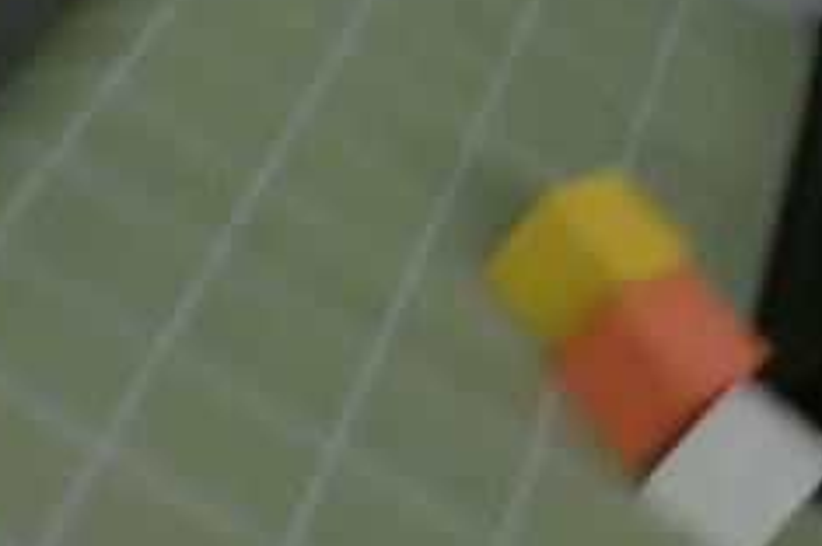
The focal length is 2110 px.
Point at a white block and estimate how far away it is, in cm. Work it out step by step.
Pixel: (750, 463)
Endpoints: (690, 531), (793, 413)
Size in pixels = sqrt((793 - 690)^2 + (531 - 413)^2) = 157 px
Real size ≈ 4.1 cm
Depth = focal length * real size / size in pixels = 2110 * 4.1 / 157 = 55.1 cm
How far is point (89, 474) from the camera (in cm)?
47.4
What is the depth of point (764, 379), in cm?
60.4
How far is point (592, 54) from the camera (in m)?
0.720
